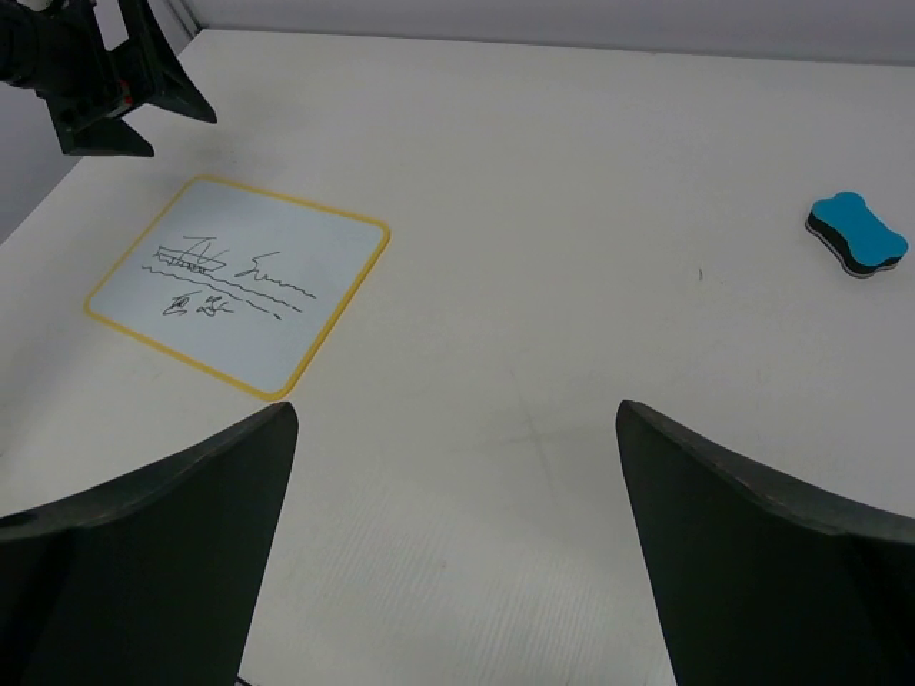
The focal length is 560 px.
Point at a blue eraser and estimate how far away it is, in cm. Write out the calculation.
Pixel: (844, 222)
Opposite edges: (820, 200), (890, 268)
Apparent size = √((890 − 820)² + (268 − 200)²) = 98 px
Physical size ≈ 7.5 cm
Depth = focal length × physical size ÷ apparent size = 560 × 7.5 ÷ 98 = 42.9 cm
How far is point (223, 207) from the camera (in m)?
0.634
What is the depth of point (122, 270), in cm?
62.0
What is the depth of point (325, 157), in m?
0.641
